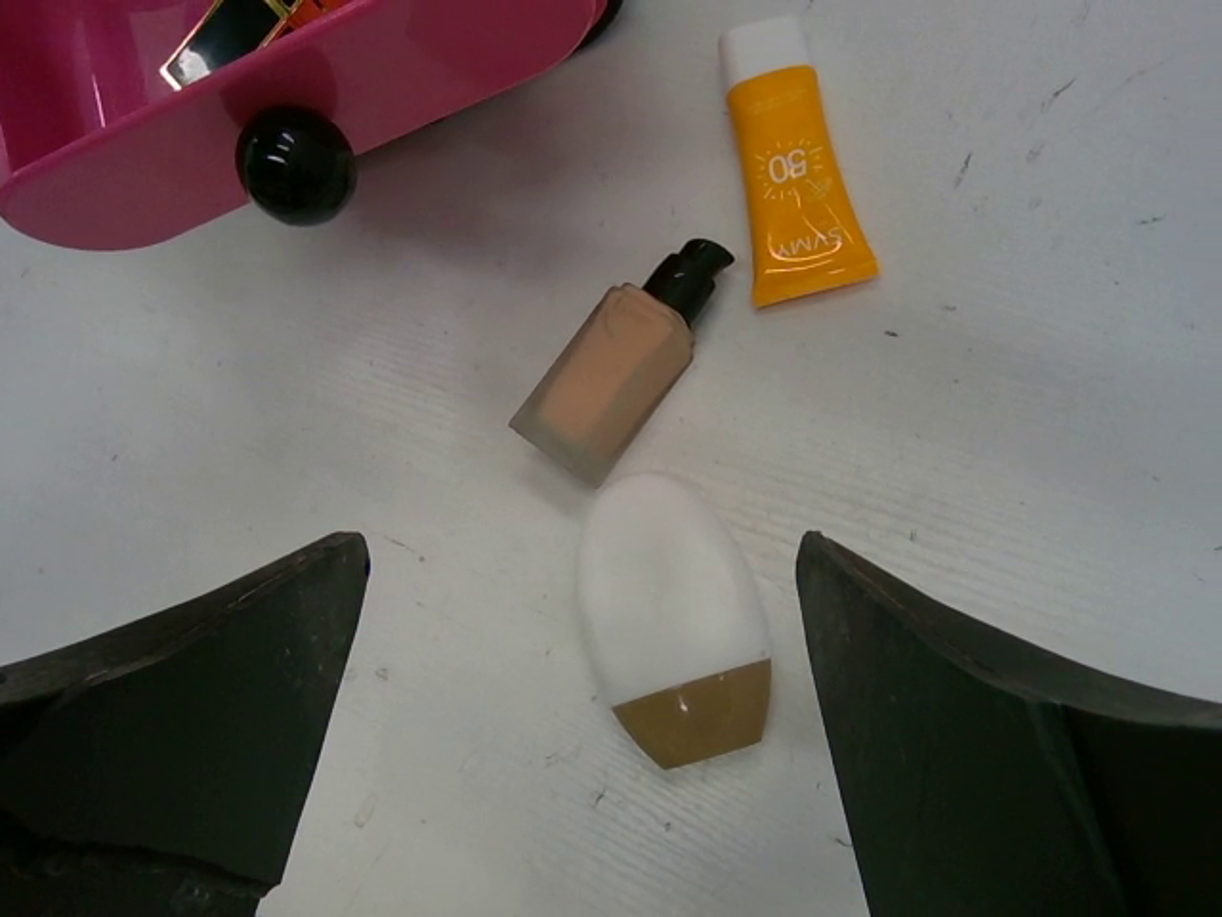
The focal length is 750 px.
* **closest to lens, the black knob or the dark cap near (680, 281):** The black knob
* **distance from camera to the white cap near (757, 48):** 29.2 cm
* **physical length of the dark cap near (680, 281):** 3.0 cm
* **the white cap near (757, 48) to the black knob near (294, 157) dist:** 19.2 cm
